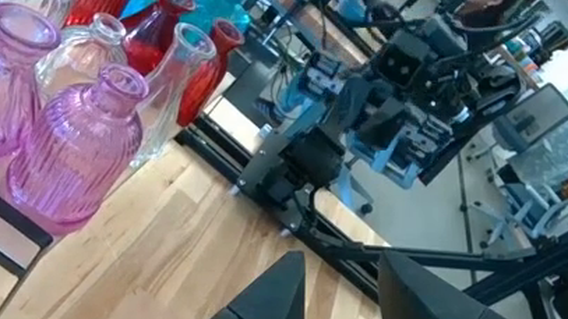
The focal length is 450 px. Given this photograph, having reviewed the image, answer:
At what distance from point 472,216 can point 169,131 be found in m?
4.461

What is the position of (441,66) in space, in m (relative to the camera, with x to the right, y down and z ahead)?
(0.182, -0.107, 0.521)

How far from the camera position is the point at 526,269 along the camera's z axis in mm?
675

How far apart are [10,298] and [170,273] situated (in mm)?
180

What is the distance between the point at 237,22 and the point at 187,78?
179mm

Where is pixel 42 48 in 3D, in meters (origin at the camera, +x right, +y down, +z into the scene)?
(-0.145, -0.067, 0.284)

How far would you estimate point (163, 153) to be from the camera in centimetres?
67.8

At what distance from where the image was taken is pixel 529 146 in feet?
17.362

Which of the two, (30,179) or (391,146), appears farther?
(391,146)

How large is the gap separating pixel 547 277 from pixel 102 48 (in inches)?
27.11

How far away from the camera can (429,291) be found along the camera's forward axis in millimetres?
78

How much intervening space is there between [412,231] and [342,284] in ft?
9.049

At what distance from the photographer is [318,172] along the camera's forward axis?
68.6cm

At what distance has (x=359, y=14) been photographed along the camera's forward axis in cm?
188.9

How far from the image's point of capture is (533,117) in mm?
5411

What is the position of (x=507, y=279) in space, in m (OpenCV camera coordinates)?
(0.359, 0.192, 0.694)

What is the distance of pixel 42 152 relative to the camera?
0.964 feet

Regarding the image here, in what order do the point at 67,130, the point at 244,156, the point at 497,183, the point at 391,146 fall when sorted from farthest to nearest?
the point at 497,183 > the point at 244,156 > the point at 391,146 > the point at 67,130

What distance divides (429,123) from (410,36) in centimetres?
10.2

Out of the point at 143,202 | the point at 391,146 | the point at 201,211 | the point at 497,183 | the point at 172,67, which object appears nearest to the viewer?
the point at 172,67

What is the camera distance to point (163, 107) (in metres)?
0.399

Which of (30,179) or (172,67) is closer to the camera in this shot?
(30,179)

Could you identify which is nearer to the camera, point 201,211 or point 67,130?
point 67,130
